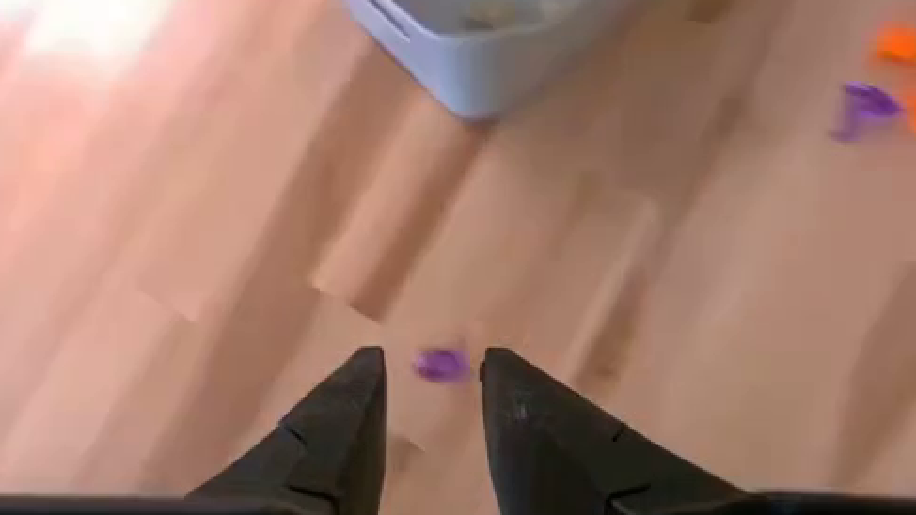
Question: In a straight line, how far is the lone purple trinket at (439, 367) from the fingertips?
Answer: around 176 mm

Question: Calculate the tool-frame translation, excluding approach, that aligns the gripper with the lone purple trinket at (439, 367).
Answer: right by 15 mm / down by 82 mm

